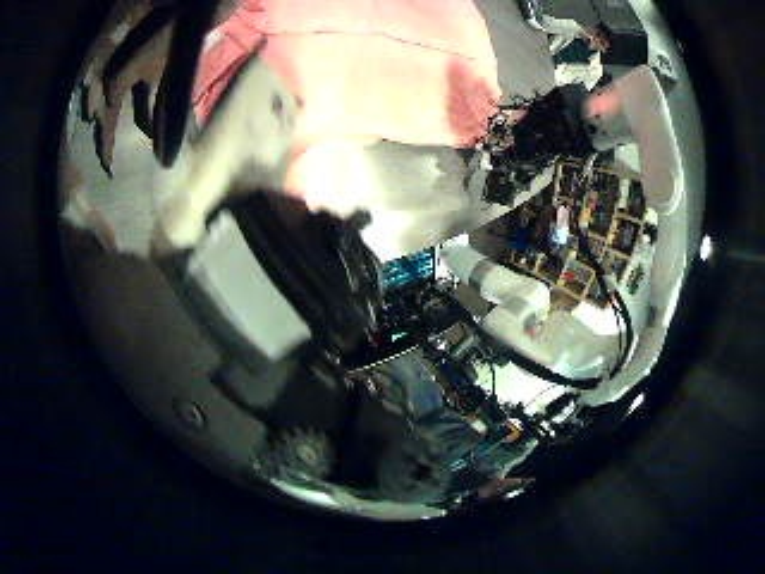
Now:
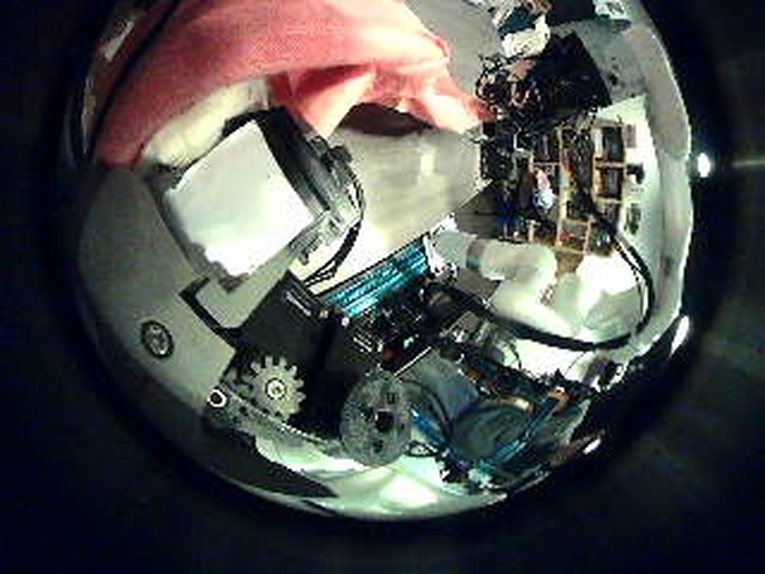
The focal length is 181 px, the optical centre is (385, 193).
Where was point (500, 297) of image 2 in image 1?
[491, 319]
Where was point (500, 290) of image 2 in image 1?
[492, 313]
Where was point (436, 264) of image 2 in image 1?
[440, 272]
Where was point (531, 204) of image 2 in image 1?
[545, 237]
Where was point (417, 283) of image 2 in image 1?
[419, 285]
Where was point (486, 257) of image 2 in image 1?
[488, 279]
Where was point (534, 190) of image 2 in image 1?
[551, 223]
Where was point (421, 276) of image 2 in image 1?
[424, 280]
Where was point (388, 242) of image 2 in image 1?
[405, 244]
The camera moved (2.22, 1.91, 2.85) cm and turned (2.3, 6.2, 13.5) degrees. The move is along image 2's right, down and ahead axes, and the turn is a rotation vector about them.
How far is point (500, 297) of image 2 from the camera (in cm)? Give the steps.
In image 1: (491, 319)
Lens distortion: too large to triangulate
Depth ≈ 28.4 cm
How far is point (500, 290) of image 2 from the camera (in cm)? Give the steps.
In image 1: (492, 313)
Lens distortion: too large to triangulate
Depth ≈ 29.2 cm
